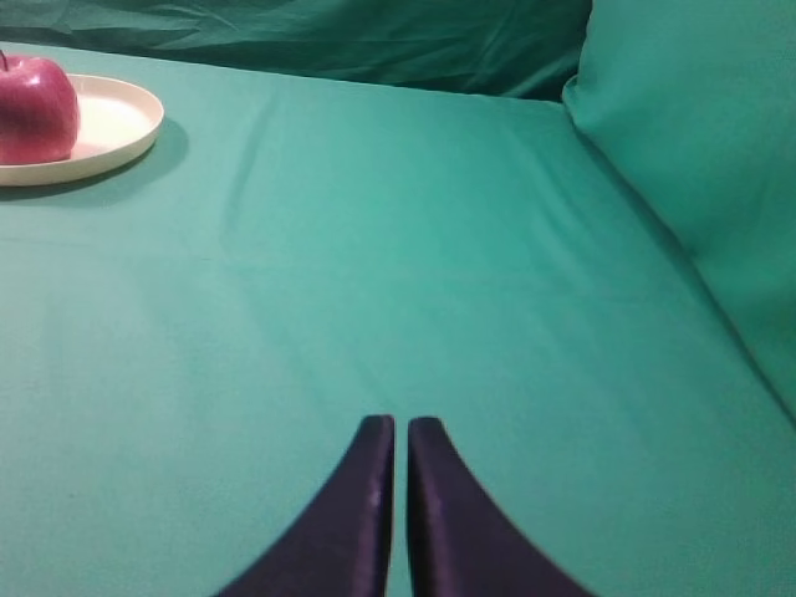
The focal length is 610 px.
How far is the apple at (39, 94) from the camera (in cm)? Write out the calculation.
Physical span ≈ 7.3 cm
Edges: (39, 57), (39, 162)
Apparent span = 162 - 57 = 105 px
Depth = focal length · physical span / apparent span = 610 · 7.3 / 105 = 42.4 cm
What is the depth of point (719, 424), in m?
0.321
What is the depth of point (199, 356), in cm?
32.4
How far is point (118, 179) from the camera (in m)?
0.460
